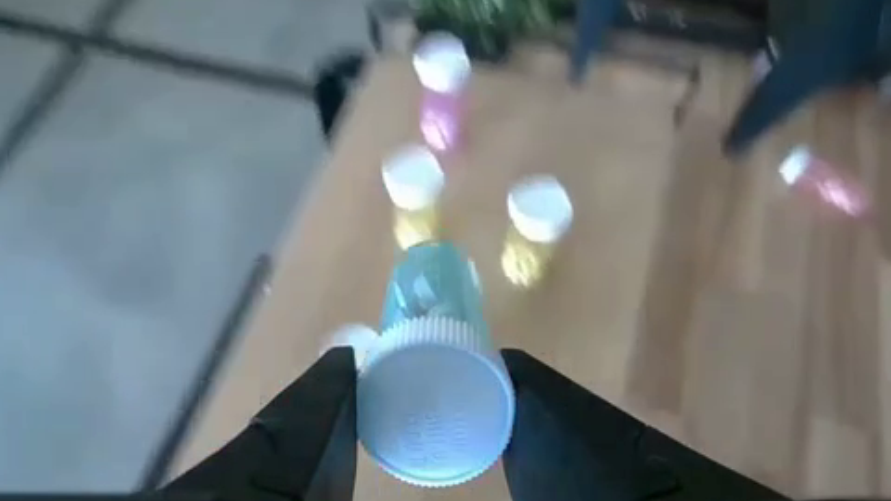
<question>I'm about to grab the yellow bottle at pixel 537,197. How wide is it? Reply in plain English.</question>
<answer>From the image, the width of the yellow bottle at pixel 537,197 is estimated at 24 mm.</answer>
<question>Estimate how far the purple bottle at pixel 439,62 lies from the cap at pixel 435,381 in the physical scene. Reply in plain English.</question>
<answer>Measured point to point, the cap at pixel 435,381 and the purple bottle at pixel 439,62 are 263 mm apart.</answer>
